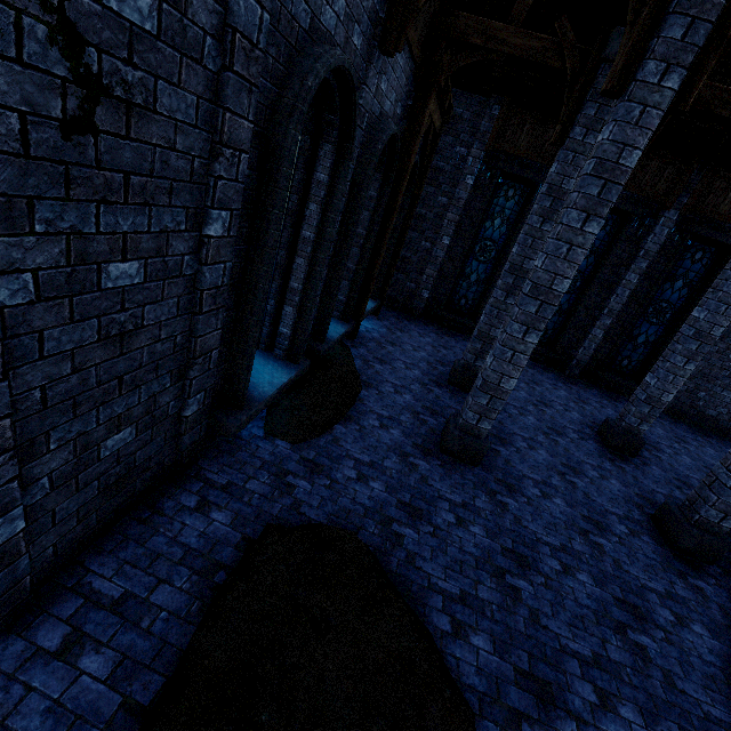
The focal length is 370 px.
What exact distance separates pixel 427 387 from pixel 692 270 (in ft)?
32.6

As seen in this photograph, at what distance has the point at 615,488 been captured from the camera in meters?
7.21

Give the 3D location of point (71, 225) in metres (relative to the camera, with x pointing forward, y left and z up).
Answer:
(2.09, 1.68, 0.80)

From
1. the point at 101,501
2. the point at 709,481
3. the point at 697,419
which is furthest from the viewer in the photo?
the point at 697,419

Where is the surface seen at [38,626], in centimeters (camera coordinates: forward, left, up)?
(276, 247, -197)

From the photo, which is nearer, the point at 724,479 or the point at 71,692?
the point at 71,692

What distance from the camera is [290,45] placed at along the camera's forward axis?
3303 mm

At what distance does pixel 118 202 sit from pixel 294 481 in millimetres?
3628

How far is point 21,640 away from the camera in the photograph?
2.67 m

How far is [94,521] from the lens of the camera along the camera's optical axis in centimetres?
327

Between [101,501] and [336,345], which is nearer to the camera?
[101,501]

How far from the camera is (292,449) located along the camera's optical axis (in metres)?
5.34

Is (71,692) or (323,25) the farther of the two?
(323,25)

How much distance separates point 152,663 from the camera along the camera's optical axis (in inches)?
109

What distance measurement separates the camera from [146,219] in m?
2.56

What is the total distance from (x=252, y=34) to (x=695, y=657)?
25.4 ft

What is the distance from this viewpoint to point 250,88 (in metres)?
2.94

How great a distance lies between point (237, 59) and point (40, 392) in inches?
106

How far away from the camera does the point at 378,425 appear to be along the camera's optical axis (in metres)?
6.59

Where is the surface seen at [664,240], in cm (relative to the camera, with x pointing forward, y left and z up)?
(1105, -903, 378)

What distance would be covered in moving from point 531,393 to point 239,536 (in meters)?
9.04

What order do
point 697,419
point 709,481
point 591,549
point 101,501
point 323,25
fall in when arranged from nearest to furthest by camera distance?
point 101,501 < point 323,25 < point 591,549 < point 709,481 < point 697,419

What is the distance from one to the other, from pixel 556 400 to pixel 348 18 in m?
9.99
